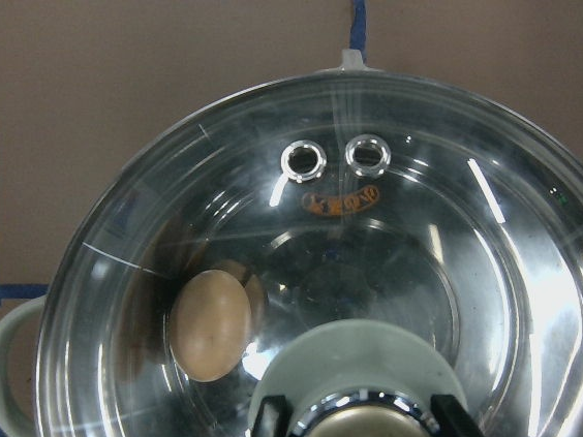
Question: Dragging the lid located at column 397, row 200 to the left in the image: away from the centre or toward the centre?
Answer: Toward the centre

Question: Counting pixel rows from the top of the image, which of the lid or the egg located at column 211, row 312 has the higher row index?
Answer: The egg

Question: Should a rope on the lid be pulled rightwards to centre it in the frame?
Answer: No

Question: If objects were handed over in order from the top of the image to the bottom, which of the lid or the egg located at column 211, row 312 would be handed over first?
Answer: The lid

